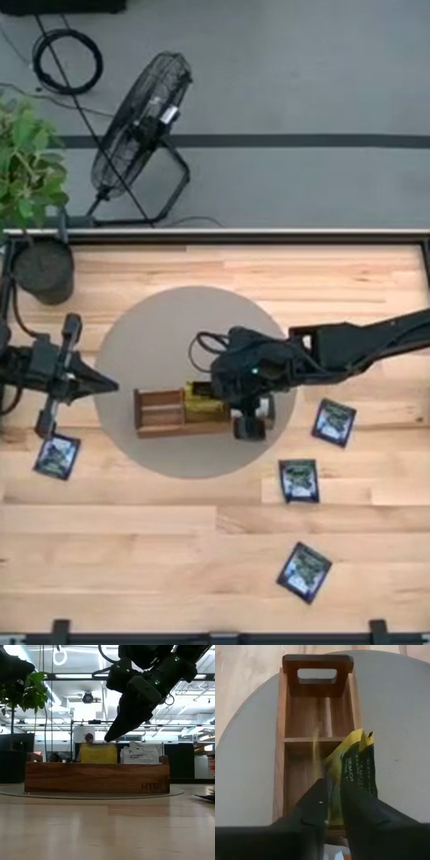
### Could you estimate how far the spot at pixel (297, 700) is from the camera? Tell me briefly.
Close to 22.7 cm.

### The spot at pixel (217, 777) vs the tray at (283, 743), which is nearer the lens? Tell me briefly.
The tray at (283, 743) is nearer the lens.

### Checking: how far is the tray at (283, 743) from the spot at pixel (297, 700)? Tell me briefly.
My estimate is 7.9 cm.

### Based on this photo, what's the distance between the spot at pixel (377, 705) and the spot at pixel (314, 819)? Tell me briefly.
It's about 21.9 cm.

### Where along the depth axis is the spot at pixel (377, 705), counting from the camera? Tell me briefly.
About 25.2 cm.

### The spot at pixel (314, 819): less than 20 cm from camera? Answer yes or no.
yes

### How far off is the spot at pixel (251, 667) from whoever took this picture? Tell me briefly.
26.0 cm or so.

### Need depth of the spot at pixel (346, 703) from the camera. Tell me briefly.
Somewhere near 20.7 cm.

